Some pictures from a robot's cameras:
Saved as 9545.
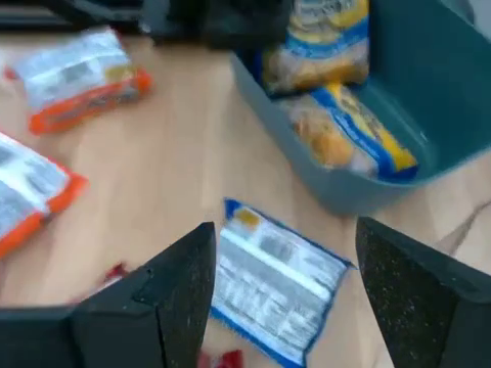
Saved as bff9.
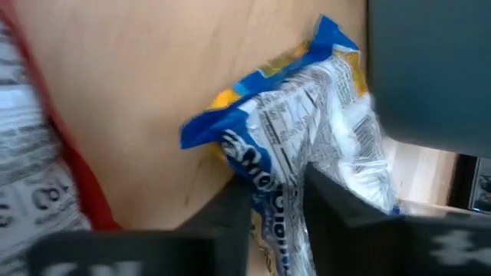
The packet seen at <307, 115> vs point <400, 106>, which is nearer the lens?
the packet seen at <307, 115>

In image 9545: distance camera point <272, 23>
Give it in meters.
0.212 m

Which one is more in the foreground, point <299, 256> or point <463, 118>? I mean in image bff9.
point <299, 256>

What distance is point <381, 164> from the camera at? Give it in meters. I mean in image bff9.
0.141 m

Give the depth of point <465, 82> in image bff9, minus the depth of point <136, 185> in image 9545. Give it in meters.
-0.216 m

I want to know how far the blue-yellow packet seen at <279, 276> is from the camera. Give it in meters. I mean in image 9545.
0.281 m

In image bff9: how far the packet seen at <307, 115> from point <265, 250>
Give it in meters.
0.060 m

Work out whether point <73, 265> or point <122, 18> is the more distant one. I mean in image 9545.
point <122, 18>

